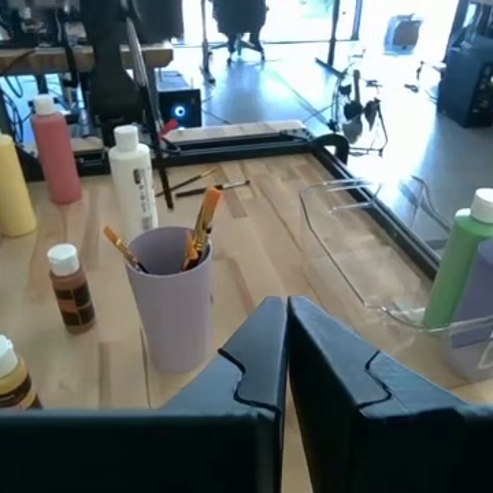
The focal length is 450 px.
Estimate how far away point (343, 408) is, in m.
0.064
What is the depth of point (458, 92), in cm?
324.4
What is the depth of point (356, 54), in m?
4.658
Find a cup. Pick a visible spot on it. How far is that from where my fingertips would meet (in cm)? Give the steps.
Where the fingertips would meet: pixel (294, 321), depth ≈ 10.9 cm
Cup: pixel (170, 292), depth ≈ 37.5 cm
Forward = object depth - fingertip depth = 37.5 - 10.9 = 26.6 cm
Right of the fingertips ≈ -7.9 cm
Down from the fingertips ≈ 2.1 cm
Straight-line distance = √(forward² + right² + down²) = √(26.6² + (-7.9)² + 2.1²) = 27.8 cm
